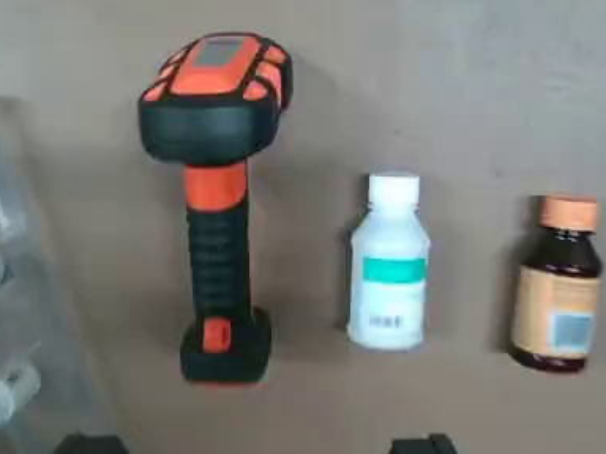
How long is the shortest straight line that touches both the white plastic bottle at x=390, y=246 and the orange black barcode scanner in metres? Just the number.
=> 0.04
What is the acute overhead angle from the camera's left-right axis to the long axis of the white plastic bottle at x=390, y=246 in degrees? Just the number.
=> 89
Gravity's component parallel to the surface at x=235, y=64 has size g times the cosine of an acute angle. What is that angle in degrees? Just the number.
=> 23
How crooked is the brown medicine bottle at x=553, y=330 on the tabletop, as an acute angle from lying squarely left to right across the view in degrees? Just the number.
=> 87
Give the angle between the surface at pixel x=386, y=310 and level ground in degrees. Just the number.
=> 6
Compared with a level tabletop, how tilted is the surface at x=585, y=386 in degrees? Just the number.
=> 0
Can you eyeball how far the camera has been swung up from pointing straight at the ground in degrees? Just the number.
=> 12
